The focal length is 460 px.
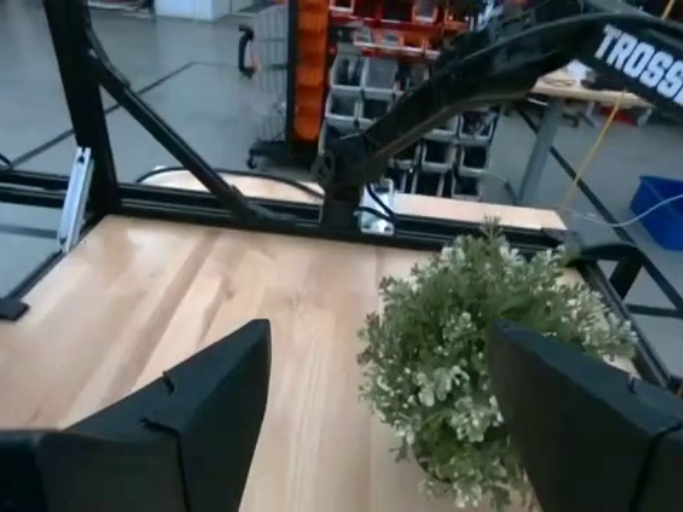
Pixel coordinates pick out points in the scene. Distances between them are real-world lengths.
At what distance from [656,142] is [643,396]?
4.641 metres

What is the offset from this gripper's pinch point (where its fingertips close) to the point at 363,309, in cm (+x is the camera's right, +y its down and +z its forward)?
(1.8, 4.7, 46.4)

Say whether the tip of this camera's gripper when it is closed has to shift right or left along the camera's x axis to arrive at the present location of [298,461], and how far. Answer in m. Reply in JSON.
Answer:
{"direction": "left", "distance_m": 0.046}

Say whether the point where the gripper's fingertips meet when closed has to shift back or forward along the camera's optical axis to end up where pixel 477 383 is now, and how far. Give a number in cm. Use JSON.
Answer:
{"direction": "forward", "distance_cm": 16.3}

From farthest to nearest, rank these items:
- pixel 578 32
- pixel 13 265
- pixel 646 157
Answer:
1. pixel 646 157
2. pixel 13 265
3. pixel 578 32

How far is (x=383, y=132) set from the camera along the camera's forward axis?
54.6 cm

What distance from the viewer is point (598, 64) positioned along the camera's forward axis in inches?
12.49

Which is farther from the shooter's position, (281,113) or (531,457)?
(281,113)

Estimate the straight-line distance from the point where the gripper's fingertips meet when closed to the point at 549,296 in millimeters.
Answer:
205

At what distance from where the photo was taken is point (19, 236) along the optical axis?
0.649 meters

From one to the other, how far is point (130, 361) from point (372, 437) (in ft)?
0.843

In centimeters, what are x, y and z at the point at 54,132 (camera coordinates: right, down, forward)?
(-180.7, -77.6, 287.3)

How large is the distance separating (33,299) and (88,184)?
0.194 m

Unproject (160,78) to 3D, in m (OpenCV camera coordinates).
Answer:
(-1.576, -1.538, 3.990)

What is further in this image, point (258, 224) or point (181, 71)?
point (181, 71)

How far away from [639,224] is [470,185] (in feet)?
3.517

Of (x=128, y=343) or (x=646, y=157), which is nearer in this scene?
(x=128, y=343)

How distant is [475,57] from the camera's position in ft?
1.264

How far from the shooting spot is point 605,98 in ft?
6.404

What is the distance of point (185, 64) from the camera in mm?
4427

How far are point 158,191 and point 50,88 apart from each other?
362.6 centimetres

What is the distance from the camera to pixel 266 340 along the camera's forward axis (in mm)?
99

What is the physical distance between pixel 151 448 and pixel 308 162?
281.4cm

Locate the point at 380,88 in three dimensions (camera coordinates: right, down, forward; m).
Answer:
(0.172, -0.738, 2.053)

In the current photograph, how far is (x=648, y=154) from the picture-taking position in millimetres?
3583

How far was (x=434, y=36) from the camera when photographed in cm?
199.8

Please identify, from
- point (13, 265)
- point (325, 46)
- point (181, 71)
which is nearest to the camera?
point (13, 265)
